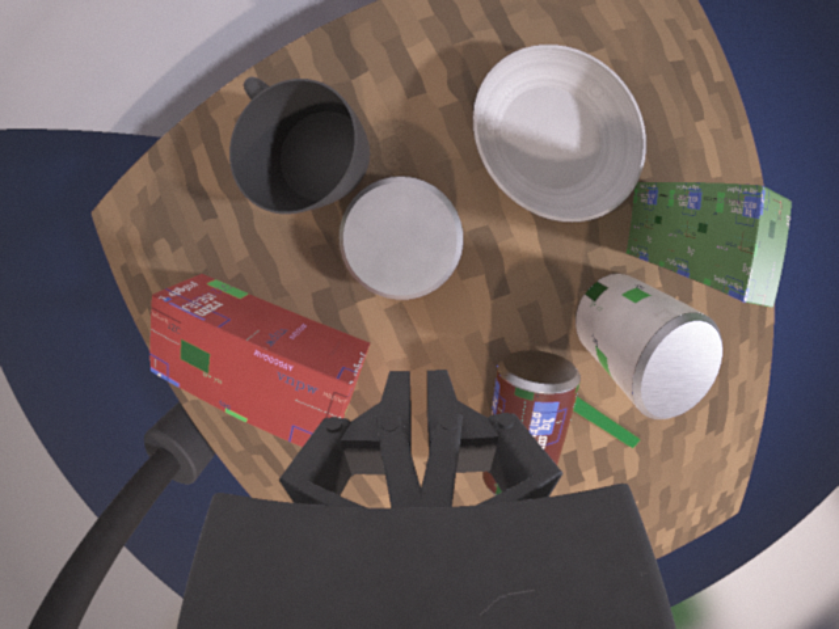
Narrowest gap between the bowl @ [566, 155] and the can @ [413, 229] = 3.2 centimeters
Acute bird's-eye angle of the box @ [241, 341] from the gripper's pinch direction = 22°
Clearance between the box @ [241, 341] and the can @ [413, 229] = 5.1 centimeters
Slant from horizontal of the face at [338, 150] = 0°
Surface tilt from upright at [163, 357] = 90°
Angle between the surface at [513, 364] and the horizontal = 90°
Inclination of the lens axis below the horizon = 71°
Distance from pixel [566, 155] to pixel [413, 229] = 13.2 centimeters
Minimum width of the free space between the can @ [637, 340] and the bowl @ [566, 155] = 5.5 centimeters
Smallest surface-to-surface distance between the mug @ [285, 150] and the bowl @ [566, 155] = 7.0 centimeters
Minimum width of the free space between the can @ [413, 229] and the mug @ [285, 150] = 0.6 centimeters
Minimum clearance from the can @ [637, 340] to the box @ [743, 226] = 1.7 centimeters
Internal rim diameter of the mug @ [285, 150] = 8.2 centimeters
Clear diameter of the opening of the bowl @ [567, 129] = 12.4 centimeters
